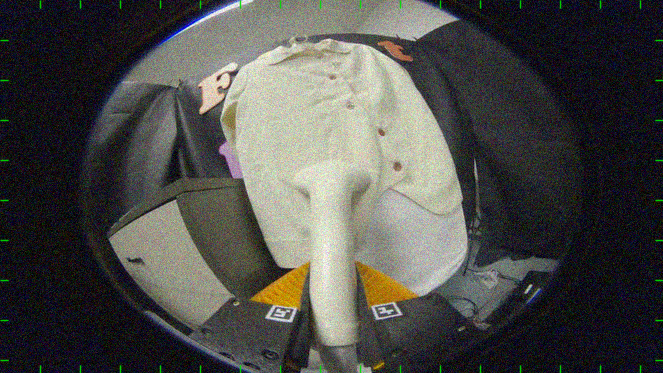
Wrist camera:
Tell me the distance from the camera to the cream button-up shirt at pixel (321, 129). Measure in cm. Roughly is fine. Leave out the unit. 28
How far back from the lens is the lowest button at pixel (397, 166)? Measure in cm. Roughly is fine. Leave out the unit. 29
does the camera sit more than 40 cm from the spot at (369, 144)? No.
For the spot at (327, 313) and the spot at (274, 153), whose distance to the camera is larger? spot at (274, 153)
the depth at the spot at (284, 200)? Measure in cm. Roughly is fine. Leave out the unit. 27
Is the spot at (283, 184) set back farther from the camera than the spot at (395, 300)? Yes.
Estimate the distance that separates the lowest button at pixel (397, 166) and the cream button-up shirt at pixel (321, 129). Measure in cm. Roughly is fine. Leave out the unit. 15
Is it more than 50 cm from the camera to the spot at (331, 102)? No.
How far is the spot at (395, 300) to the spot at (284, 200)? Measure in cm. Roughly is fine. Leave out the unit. 23
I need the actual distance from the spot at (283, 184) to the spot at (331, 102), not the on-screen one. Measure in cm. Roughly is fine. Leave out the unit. 20
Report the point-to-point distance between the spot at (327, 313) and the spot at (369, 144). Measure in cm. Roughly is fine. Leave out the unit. 28
